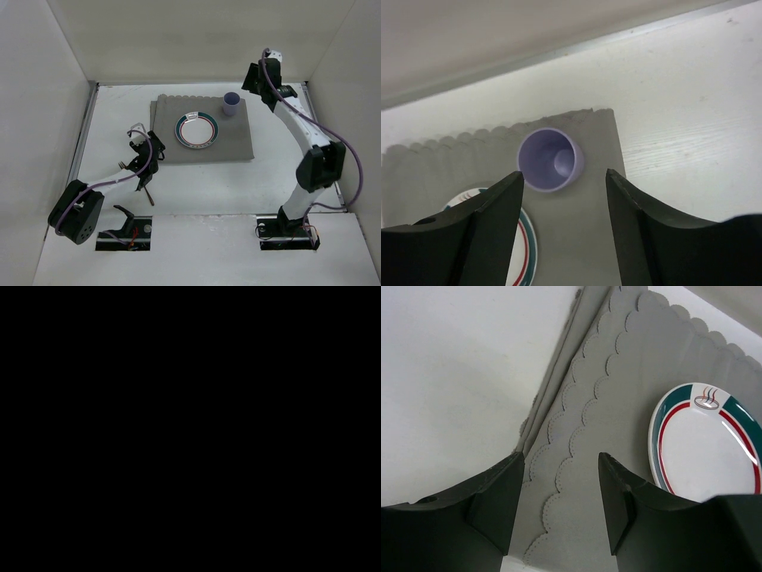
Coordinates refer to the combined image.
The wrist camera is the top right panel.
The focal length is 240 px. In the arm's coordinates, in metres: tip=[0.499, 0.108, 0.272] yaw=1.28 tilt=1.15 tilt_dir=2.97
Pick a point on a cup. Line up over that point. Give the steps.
Cup: at (549, 159)
Going straight down, the gripper lands at: (606, 193)
Error right in the image ≈ -0.086 m
Error up in the image ≈ 0.054 m
Image right, in the arm's axes = (cos(yaw), sin(yaw)) = (cos(1.28), sin(1.28)) = (0.287, 0.958)
Image up, in the arm's axes = (-sin(yaw), cos(yaw)) = (-0.958, 0.287)
Move = error right × image right + error up × image up = -0.086 × (0.287, 0.958) + 0.054 × (-0.958, 0.287) = (-0.076, -0.067) m
Goal = tip + move = (0.499, 0.108) + (-0.076, -0.067) = (0.423, 0.041) m
Length of the move = √((-0.076)² + (-0.067)²) = 0.101 m
Lined up before moving (within 0.02 m)? 0.101 ≥ 0.02, so no
